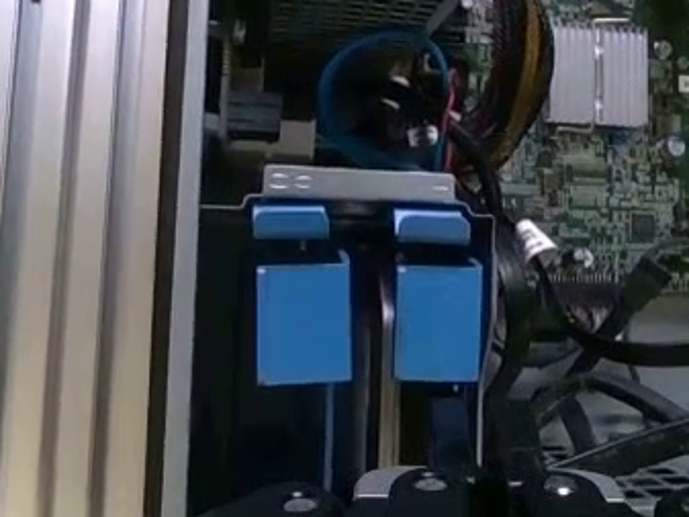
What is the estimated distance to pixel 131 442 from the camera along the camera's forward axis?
1.082 ft

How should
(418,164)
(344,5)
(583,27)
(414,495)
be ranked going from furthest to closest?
(583,27), (418,164), (344,5), (414,495)

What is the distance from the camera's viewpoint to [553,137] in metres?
0.327

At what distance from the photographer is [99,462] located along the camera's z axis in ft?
1.075

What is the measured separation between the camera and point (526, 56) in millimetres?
250

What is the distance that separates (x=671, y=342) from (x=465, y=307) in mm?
194

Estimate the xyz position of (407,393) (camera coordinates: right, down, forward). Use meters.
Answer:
(0.015, 0.031, 0.189)

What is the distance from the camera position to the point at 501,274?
221mm

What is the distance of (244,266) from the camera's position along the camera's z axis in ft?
0.603

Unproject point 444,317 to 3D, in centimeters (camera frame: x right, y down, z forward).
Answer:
(2.3, 1.3, 18.4)

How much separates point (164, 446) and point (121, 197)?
184mm

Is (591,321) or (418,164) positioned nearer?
(418,164)

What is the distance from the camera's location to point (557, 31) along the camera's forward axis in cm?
31.8

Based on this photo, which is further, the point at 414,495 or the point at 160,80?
the point at 160,80

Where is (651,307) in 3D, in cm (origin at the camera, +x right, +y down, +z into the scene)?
(13.4, 2.2, 34.6)

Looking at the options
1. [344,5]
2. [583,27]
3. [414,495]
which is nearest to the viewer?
[414,495]

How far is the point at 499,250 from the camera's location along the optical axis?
0.734ft

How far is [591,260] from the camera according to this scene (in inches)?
12.98

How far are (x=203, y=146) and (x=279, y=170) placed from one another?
1.8cm

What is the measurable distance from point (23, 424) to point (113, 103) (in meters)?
0.128

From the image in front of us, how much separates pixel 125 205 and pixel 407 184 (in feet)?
0.585
